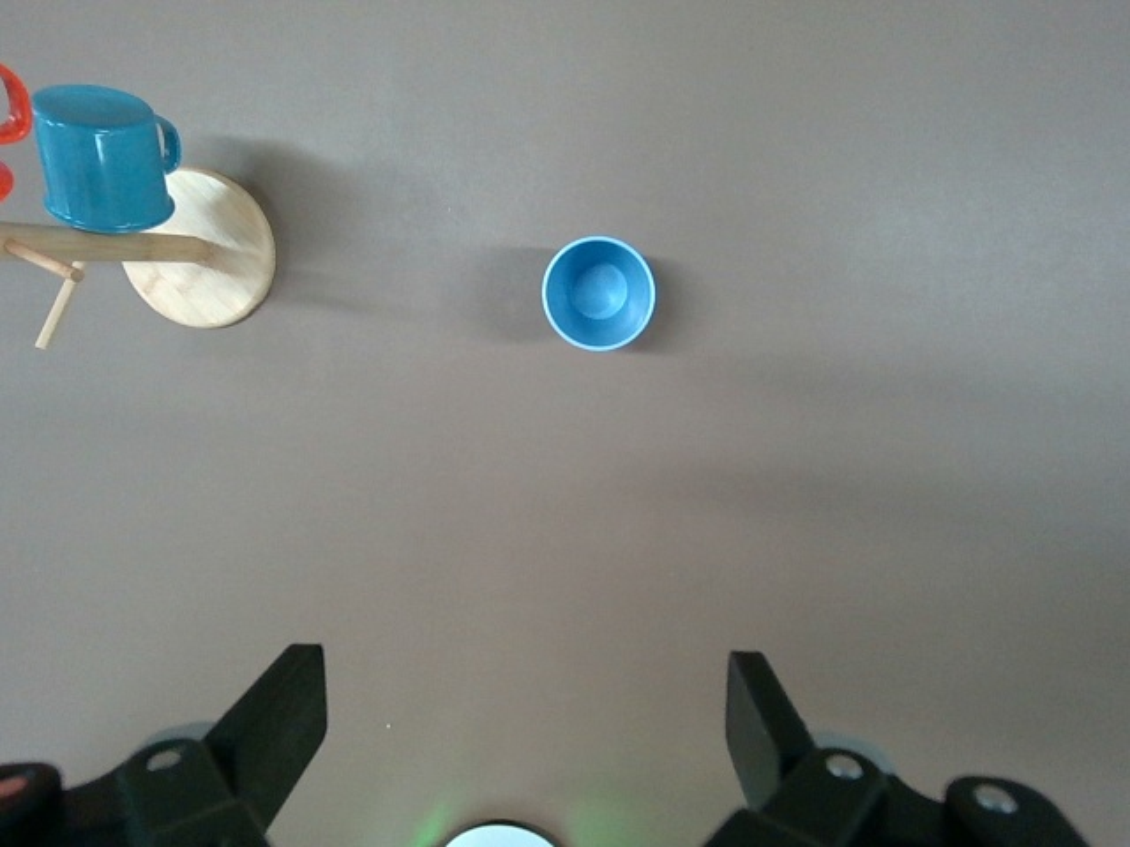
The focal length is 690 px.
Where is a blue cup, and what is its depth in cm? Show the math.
Position in the image: (108, 150)
Edge pixels: (105, 89), (105, 232)
Apparent size = 232 − 89 = 143 px
Real size ≈ 8.8 cm
Depth = focal length × real size / apparent size = 690 × 8.8 / 143 = 42.5 cm
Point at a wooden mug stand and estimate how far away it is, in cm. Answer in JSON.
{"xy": [202, 265], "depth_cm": 57.3}
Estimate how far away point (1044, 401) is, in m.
0.585
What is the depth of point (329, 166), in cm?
56.3
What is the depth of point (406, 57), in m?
0.541
